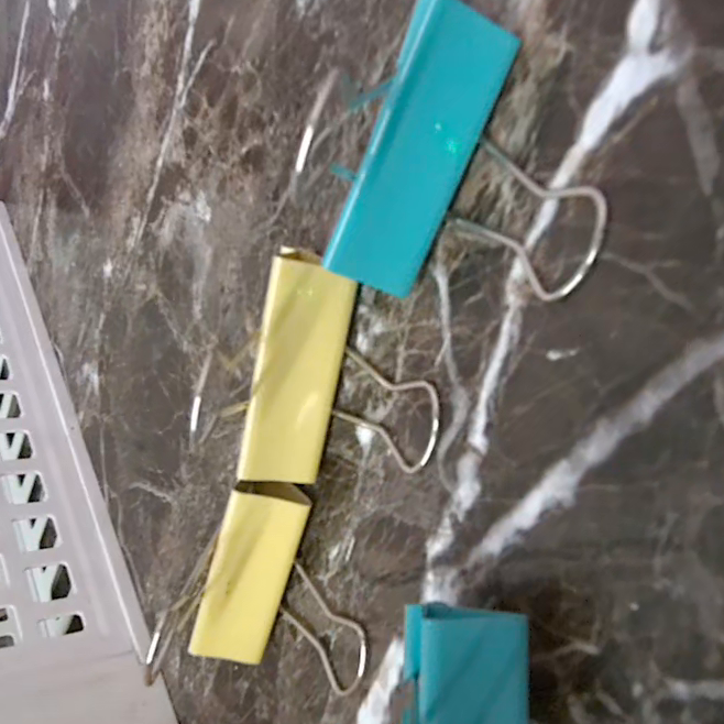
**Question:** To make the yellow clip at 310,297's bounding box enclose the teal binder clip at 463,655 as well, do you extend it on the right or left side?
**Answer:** Right.

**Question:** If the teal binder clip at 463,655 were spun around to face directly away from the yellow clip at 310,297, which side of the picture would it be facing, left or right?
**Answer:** Right.

